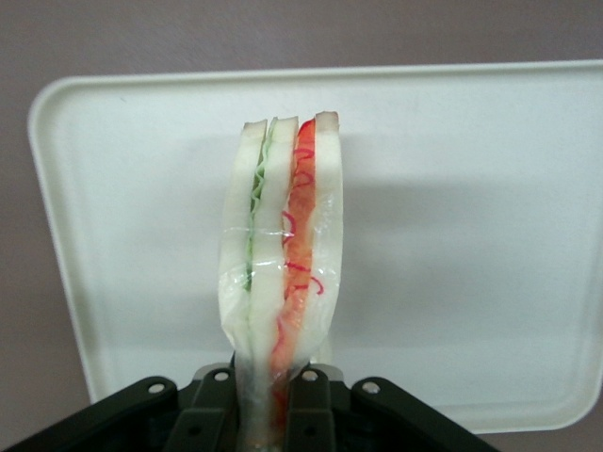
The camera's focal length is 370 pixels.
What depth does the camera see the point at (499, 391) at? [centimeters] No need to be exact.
28 centimeters
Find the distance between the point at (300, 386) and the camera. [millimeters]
112 millimeters
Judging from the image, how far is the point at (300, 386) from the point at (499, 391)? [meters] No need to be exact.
0.24 meters
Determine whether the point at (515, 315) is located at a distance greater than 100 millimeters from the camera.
yes
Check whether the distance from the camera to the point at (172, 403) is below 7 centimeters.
no
